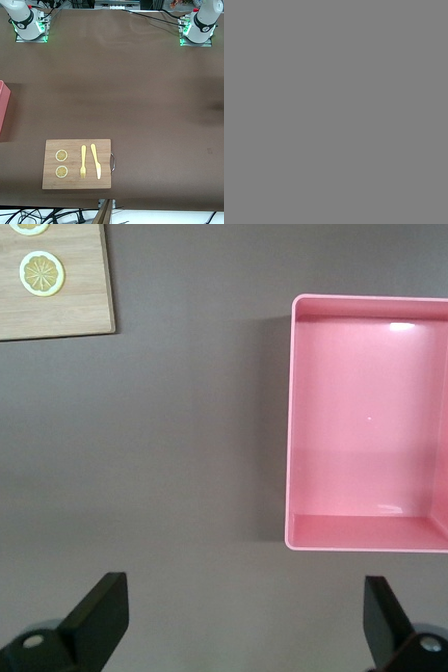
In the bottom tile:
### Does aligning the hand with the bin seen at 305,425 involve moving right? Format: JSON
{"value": true}

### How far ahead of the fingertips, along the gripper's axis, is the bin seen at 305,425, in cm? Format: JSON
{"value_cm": 43.8}

